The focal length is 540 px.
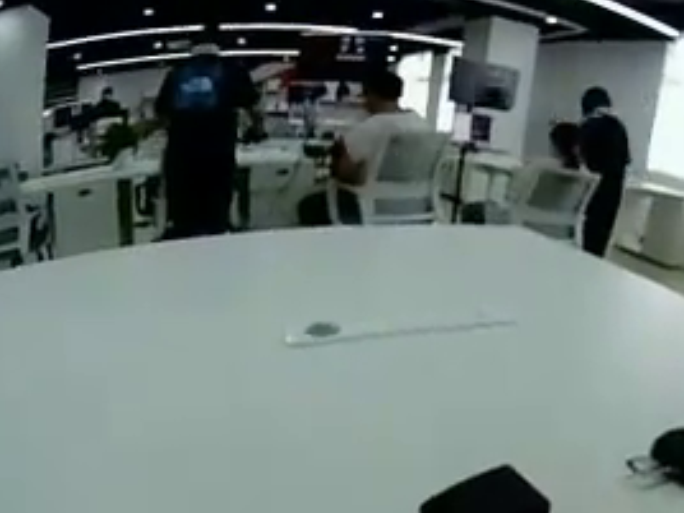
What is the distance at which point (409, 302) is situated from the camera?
75.1 cm

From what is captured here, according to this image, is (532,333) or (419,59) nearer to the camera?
(532,333)

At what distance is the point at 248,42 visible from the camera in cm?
618.8

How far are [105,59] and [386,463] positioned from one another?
6854 mm

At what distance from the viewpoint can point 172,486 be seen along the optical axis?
0.360 m

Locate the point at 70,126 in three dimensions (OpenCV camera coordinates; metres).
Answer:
(-2.248, -1.192, 4.002)

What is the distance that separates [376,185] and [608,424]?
280.2 cm

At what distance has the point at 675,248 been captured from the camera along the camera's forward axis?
3655 mm

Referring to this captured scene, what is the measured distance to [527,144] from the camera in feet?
20.586

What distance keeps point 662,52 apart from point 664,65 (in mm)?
158

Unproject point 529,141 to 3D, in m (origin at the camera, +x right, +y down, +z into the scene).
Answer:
(2.210, -1.503, 6.335)

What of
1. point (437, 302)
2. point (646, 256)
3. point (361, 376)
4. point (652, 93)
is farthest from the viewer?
point (652, 93)

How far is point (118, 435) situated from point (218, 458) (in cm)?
10.4

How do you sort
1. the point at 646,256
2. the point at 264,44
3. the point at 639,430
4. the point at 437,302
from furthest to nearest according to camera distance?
the point at 264,44
the point at 646,256
the point at 437,302
the point at 639,430

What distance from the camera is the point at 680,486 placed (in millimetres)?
343

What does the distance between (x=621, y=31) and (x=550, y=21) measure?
0.843m

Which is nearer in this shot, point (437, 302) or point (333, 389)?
point (333, 389)

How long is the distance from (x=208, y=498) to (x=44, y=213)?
10.503ft

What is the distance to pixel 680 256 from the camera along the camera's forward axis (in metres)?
3.642

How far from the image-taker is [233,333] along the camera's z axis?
64.2 centimetres

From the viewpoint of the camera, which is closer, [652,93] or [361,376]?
[361,376]

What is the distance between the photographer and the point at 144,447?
40.7cm

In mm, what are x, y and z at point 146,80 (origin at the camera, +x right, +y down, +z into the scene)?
(-2422, -2248, 6119)
